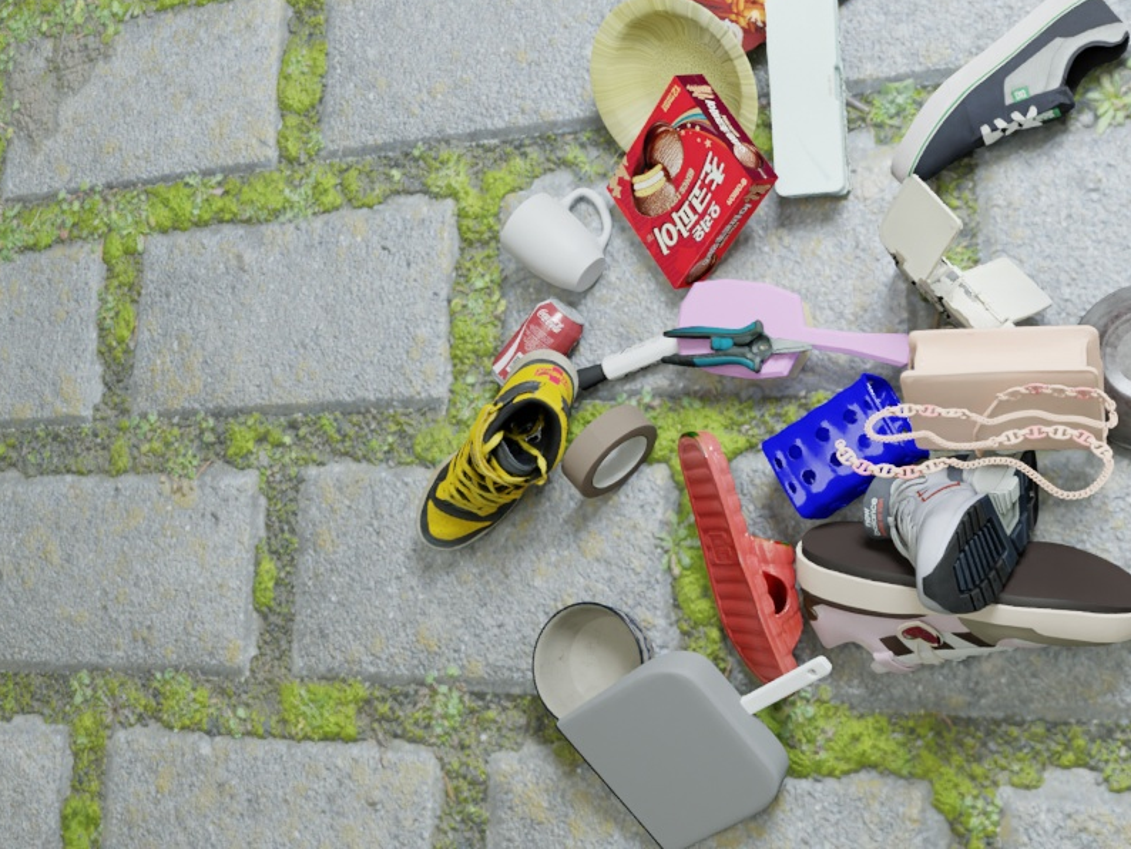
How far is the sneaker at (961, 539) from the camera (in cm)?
105.3
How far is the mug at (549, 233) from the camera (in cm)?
130.6
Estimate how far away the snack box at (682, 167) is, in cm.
123.5
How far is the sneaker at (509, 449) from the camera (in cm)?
124.3
